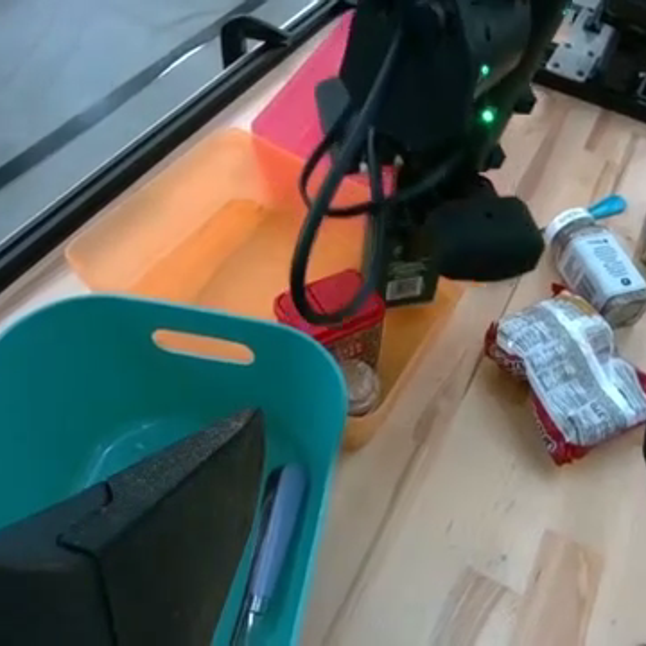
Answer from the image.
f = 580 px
Of the pack at pixel (402, 284) and the jar at pixel (338, 338), the fingers are closer to the jar.
